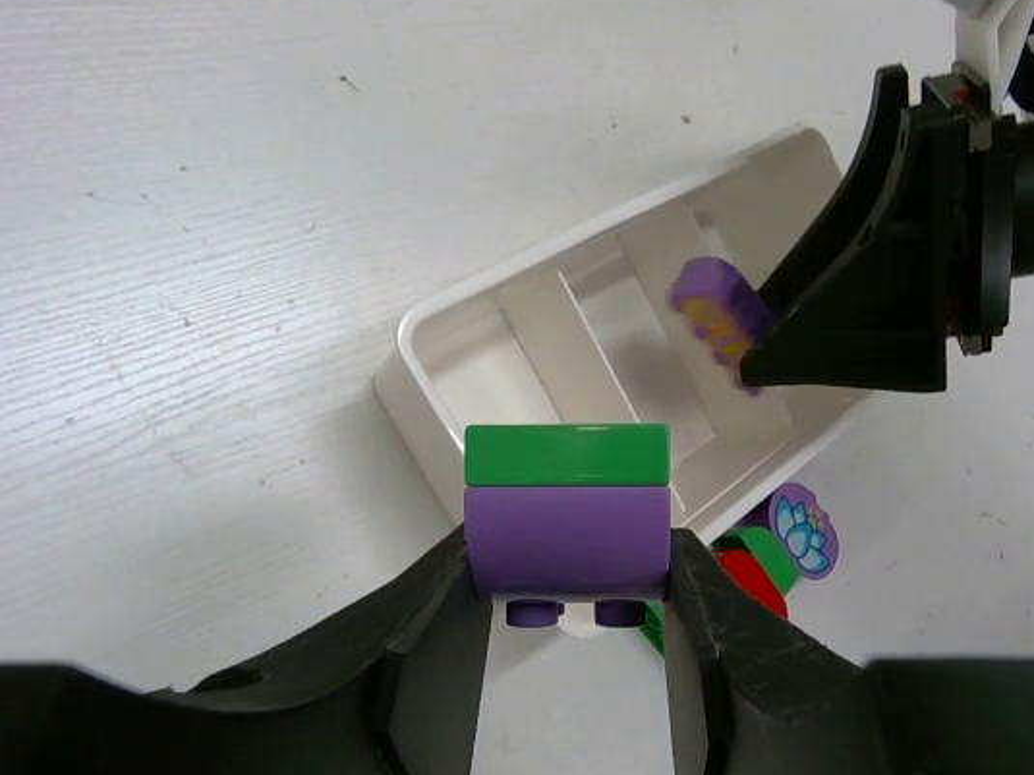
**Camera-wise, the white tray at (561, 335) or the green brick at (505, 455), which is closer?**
That would be the green brick.

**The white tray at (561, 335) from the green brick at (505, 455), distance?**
Roughly 243 millimetres in a straight line.

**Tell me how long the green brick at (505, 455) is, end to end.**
close to 31 millimetres

